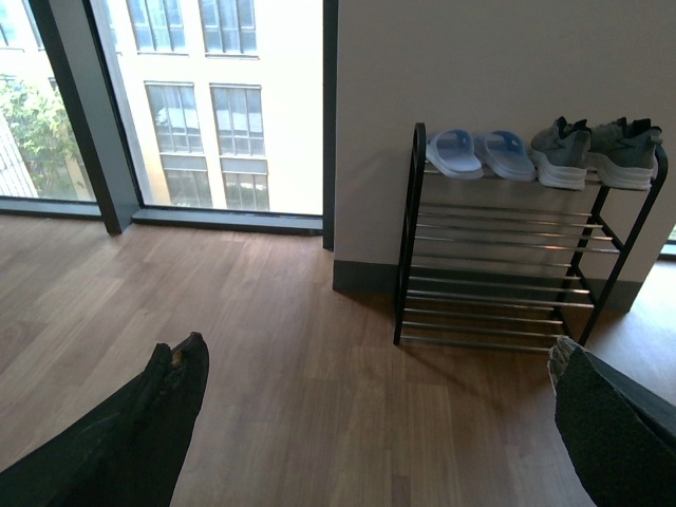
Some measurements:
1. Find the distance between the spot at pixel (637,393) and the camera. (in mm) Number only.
79
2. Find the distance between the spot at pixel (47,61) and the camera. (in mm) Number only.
1487
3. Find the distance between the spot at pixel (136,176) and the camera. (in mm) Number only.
1693
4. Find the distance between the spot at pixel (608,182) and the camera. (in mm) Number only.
846
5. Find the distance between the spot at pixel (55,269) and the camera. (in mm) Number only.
1362
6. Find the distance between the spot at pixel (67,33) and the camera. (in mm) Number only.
1312
